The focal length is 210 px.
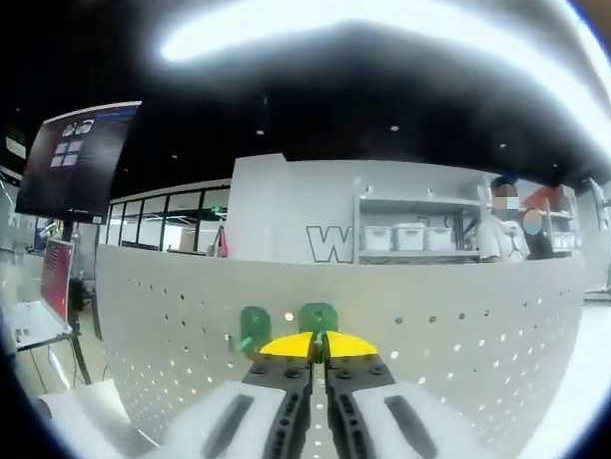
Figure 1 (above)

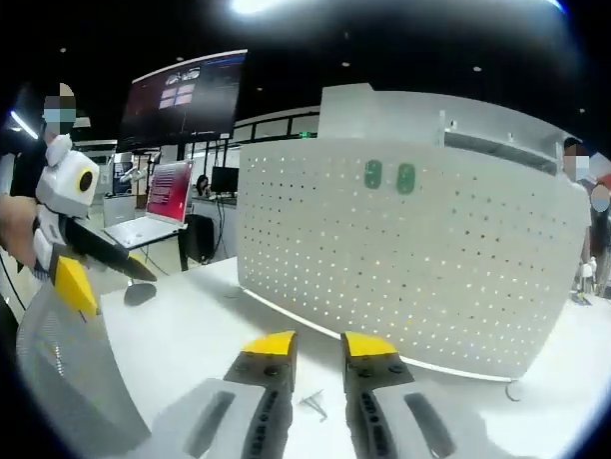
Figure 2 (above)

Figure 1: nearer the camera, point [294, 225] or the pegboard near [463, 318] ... The pegboard near [463, 318]
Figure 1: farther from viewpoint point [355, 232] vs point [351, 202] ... Point [351, 202]
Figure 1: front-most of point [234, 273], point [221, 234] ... Point [234, 273]
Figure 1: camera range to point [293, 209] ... 287 cm
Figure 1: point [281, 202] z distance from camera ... 286 cm
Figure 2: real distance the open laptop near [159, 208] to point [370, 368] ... 94 cm
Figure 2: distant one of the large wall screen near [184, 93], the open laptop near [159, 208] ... The open laptop
